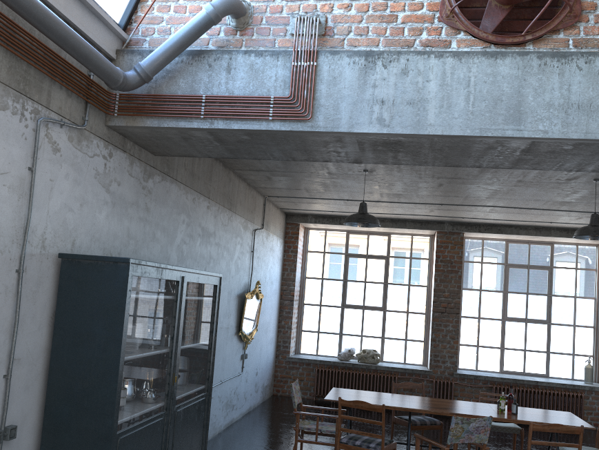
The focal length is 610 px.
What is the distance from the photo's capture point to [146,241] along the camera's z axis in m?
6.13

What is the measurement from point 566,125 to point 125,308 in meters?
3.51

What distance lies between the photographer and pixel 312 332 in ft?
45.0

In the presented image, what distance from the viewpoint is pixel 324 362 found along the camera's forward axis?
12770mm

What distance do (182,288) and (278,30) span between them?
7.88ft

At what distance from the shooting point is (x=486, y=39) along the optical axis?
4790mm

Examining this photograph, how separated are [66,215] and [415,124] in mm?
2768

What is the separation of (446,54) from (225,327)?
5.64m

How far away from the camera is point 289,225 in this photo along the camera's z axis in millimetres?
13357

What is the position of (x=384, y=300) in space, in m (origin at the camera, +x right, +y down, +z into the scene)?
(1.88, 1.68, 13.59)

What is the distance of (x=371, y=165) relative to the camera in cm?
810

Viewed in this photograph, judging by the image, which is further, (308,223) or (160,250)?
(308,223)

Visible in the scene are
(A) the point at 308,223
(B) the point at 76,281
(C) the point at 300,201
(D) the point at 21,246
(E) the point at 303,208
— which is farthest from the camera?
(A) the point at 308,223

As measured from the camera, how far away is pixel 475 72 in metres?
4.72

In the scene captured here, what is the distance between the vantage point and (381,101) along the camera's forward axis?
4815 mm

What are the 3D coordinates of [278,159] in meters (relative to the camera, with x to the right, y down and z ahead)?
(-0.20, -0.64, 5.96)

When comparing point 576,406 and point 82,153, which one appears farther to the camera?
point 576,406

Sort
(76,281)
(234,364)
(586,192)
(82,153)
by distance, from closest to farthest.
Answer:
1. (76,281)
2. (82,153)
3. (586,192)
4. (234,364)

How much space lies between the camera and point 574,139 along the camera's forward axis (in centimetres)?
458

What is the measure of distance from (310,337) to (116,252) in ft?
28.7

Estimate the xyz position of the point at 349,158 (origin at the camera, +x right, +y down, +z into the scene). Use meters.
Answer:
(0.46, -0.62, 5.71)

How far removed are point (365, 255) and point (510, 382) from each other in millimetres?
3996

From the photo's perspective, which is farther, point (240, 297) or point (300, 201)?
point (300, 201)
